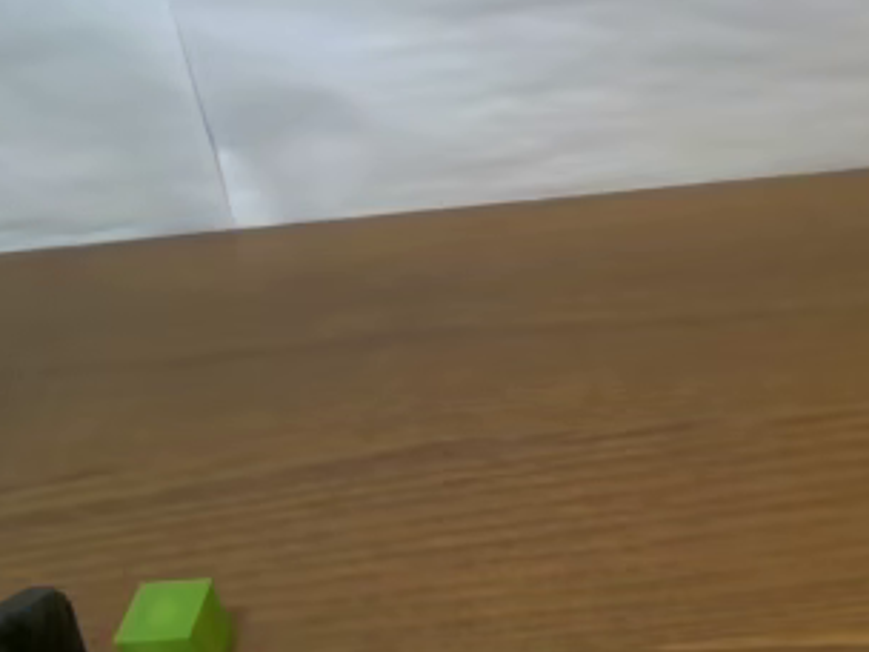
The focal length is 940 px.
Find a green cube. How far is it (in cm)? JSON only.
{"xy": [175, 636], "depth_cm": 31.3}
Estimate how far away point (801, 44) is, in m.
0.587
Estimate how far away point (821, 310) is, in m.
0.482
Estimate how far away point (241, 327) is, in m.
0.538
